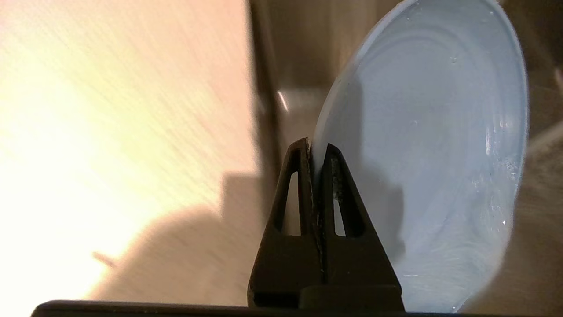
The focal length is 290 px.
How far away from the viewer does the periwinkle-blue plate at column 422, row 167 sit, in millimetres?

164 millimetres

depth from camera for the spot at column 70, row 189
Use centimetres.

19.8 centimetres

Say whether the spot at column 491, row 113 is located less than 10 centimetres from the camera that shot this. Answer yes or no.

No

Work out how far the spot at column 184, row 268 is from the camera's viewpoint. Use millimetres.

182 millimetres

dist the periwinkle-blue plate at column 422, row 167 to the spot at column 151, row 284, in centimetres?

18.0 centimetres

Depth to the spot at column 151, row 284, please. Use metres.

0.180 metres

